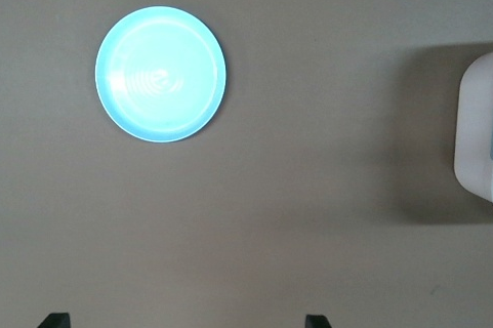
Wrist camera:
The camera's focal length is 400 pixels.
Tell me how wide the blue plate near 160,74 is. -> Maybe 18.5 cm.
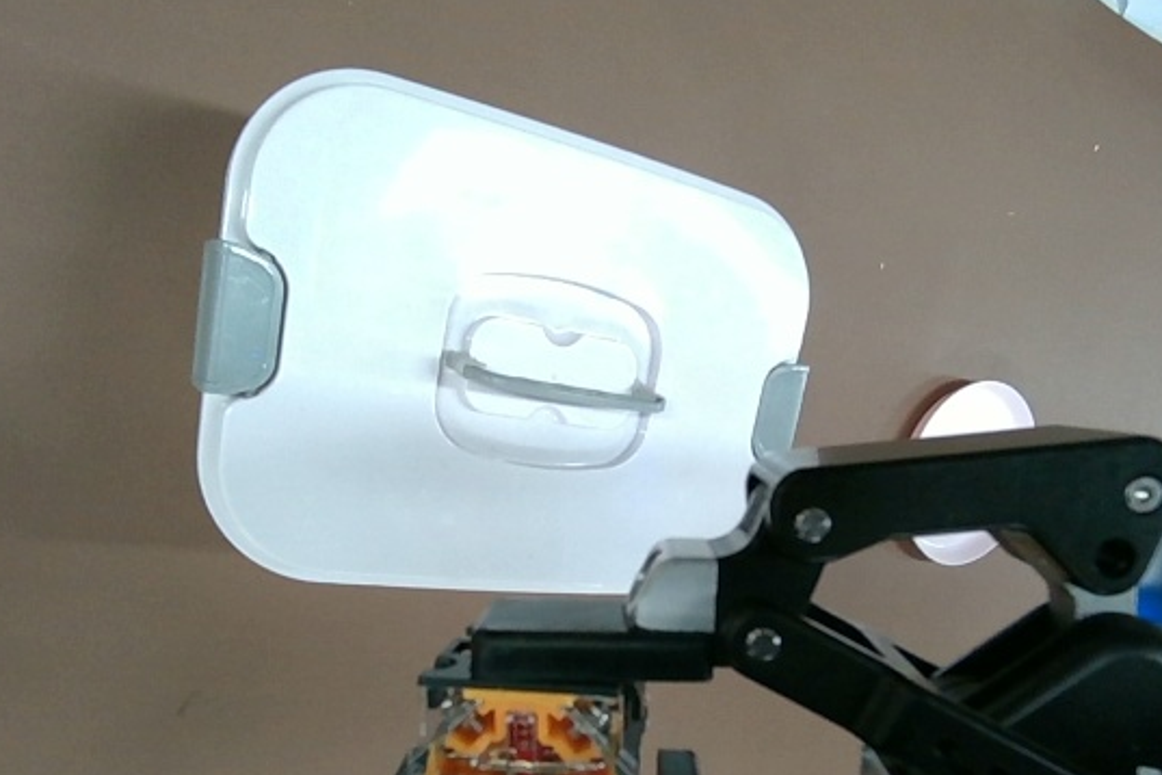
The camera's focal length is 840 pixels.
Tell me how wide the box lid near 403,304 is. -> Maybe 31.7 cm.
